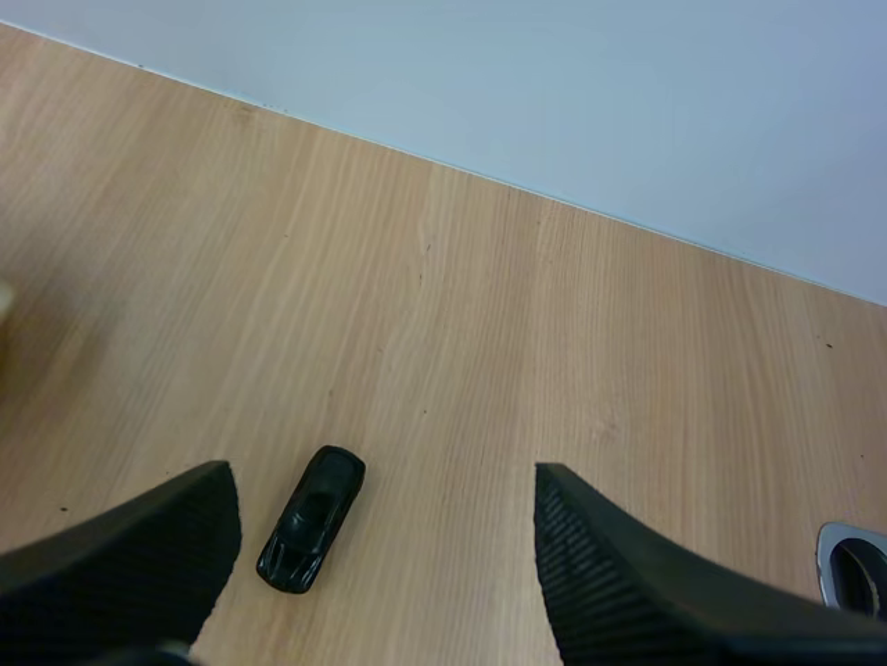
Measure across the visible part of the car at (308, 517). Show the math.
True span ≈ 2.7 cm
Edge pixels: (285, 506), (337, 532)
Span in pixels = √((337 − 285)² + (532 − 506)²) = 58 px
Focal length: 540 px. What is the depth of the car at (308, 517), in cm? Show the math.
Distance = focal length × true span / span in pixels = 540 × 2.7 / 58 = 25.1 cm
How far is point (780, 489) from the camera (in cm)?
33.8
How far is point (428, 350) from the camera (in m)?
0.318
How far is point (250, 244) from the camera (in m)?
0.319
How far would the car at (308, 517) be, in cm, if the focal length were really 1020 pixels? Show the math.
Distance = focal length × true span / span in pixels = 1020 × 2.7 / 58 = 47.5 cm
